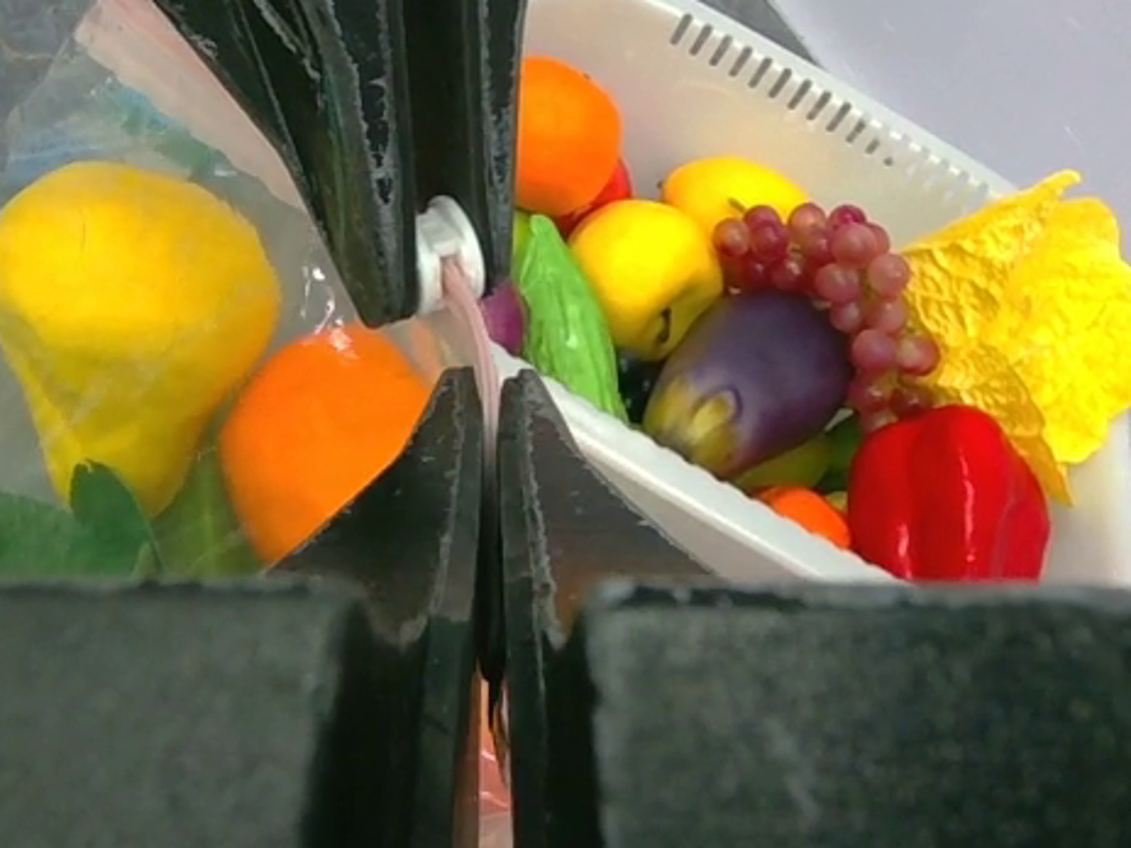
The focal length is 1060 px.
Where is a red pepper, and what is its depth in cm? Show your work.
Pixel: (946, 497)
Endpoints: (848, 493), (1041, 493)
Apparent size = 1041 - 848 = 193 px
Actual size: about 7.4 cm
Distance = focal length * actual size / apparent size = 1060 * 7.4 / 193 = 40.6 cm
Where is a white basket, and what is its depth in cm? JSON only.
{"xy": [714, 94], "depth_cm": 55.8}
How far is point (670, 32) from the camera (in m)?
0.546
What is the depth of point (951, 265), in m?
0.465
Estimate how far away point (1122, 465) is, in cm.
45.1
